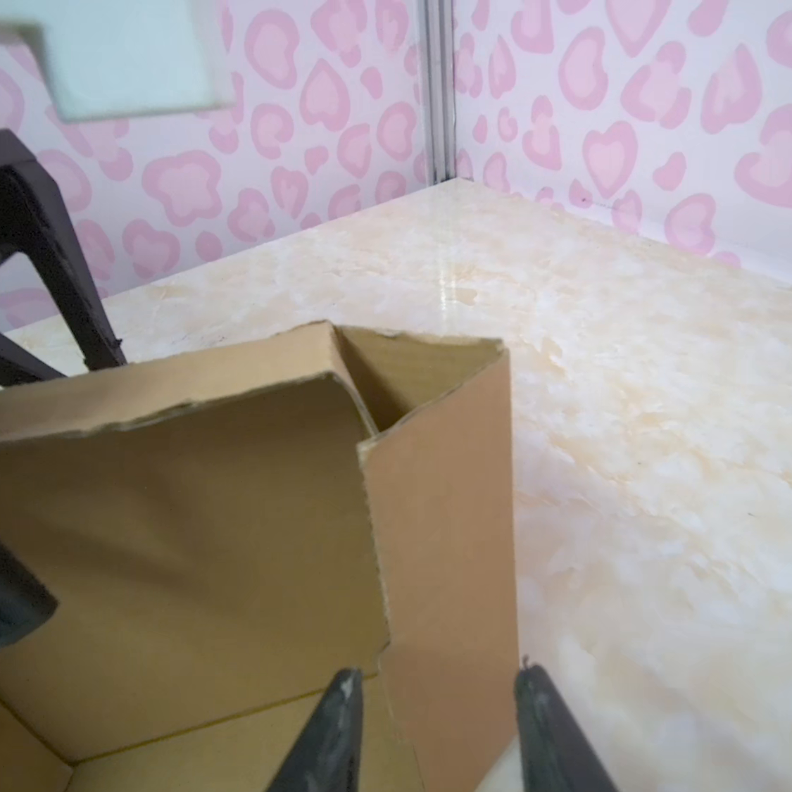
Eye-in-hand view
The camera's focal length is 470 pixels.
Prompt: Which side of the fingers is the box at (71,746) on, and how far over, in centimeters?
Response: 13.8cm to the left

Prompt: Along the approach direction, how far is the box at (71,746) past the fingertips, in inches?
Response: 1.8in

